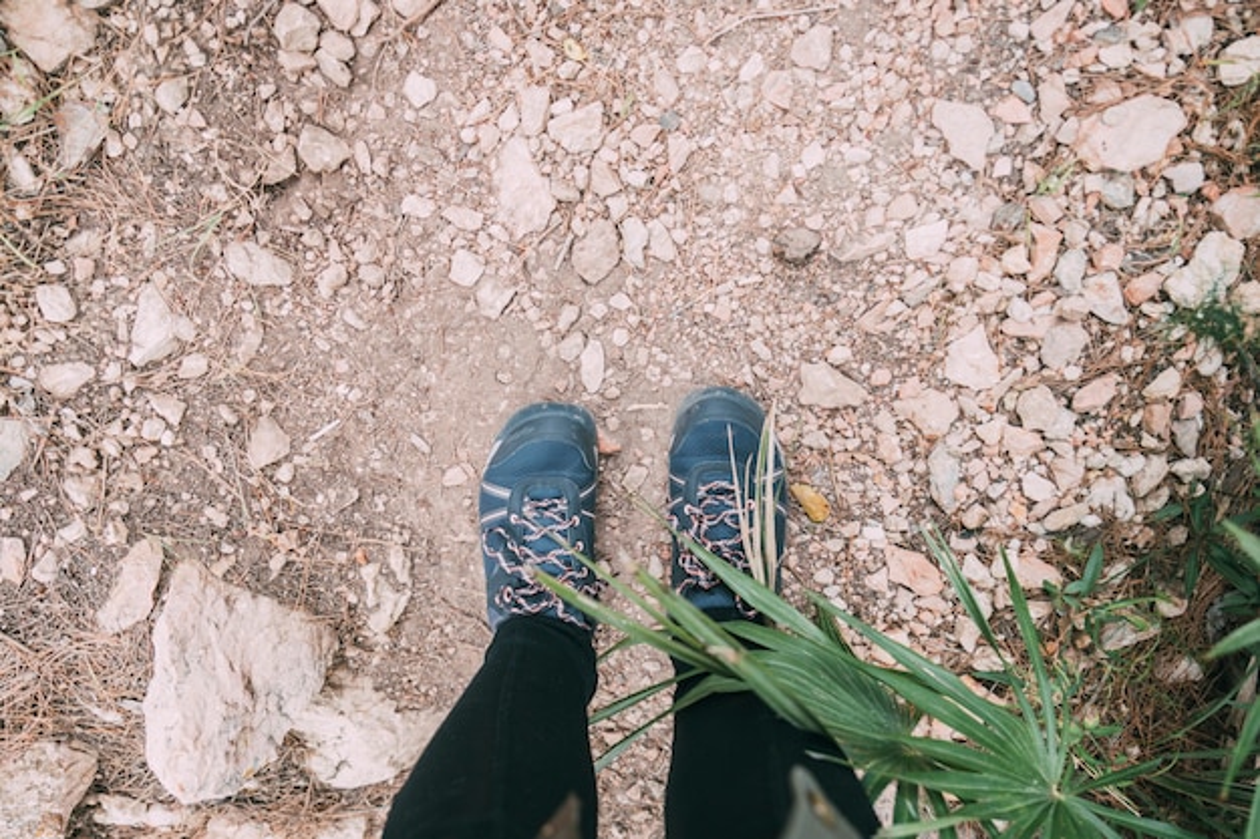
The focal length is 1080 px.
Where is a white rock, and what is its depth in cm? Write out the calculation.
Position in the image: (226, 683)
Edge pixels: (188, 803), (252, 594)
Span in pixels = sqrt((252 - 188)^2 + (803 - 594)^2) = 219 px
Real span ≈ 19.3 cm
Depth = focal length * real span / span in pixels = 1080 * 19.3 / 219 = 95.2 cm
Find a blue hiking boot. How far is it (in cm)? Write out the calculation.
Position in the image: (717, 493)
Edge pixels: (715, 618), (721, 389)
Span in pixels = sqrt((721 - 715)^2 + (618 - 389)^2) = 229 px
Real span ≈ 19.9 cm
Depth = focal length * real span / span in pixels = 1080 * 19.9 / 229 = 93.9 cm
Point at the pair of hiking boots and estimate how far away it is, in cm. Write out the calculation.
Position in the image: (564, 506)
Edge pixels: (484, 530), (781, 469)
Span in pixels = sqrt((781 - 484)^2 + (530 - 469)^2) = 303 px
Real span ≈ 26.6 cm
Depth = focal length * real span / span in pixels = 1080 * 26.6 / 303 = 94.8 cm
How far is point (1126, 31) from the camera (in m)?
0.847
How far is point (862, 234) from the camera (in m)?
0.902
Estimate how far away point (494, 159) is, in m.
0.929
